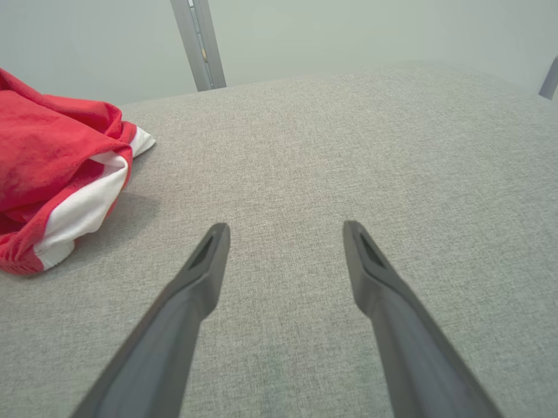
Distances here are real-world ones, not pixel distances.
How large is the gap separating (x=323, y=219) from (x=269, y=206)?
0.04 meters

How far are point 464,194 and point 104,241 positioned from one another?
0.27 m

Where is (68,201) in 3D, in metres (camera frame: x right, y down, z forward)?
(-0.133, -0.005, 0.178)

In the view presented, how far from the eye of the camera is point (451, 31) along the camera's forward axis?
2.347 feet

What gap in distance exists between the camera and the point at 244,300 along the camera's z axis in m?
0.17

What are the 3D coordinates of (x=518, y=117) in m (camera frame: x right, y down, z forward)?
(0.240, -0.092, 0.282)

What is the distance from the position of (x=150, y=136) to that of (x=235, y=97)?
0.14 metres

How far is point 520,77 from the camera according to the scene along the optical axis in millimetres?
822

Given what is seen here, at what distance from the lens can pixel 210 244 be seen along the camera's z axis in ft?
0.32

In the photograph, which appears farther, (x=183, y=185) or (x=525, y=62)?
(x=525, y=62)

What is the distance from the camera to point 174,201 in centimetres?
22.9

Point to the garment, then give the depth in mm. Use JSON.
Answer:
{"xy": [20, 168], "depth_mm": 175}

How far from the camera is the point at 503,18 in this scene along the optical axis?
2.330 feet

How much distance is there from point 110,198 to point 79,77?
25.91 inches

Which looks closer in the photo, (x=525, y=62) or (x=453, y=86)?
(x=453, y=86)

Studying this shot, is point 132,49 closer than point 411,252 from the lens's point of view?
No

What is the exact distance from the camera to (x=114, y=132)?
24.1 centimetres

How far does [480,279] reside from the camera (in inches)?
6.52
